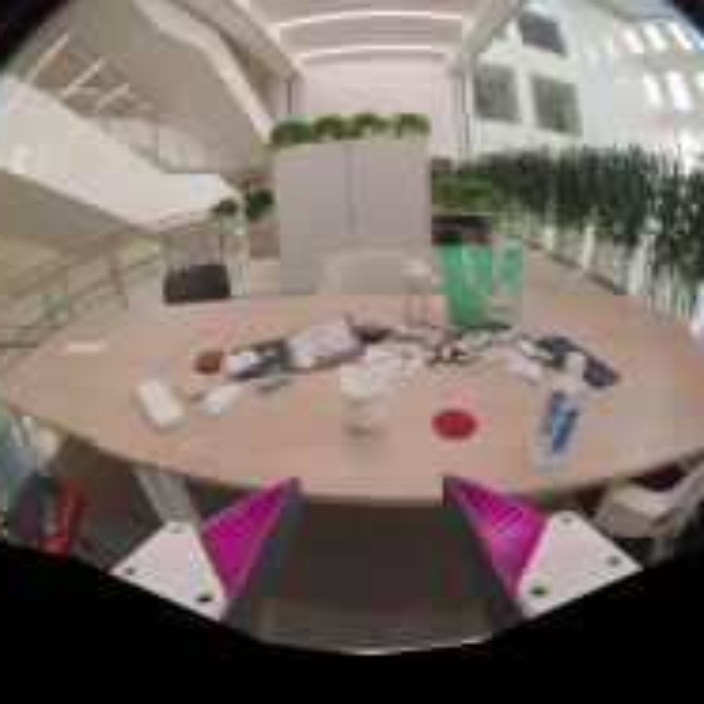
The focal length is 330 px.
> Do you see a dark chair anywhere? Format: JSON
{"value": true}
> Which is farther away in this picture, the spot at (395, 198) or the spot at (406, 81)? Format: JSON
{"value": "spot at (406, 81)"}
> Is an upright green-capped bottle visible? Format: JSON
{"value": false}
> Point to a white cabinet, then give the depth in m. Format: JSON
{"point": [350, 206], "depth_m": 3.10}
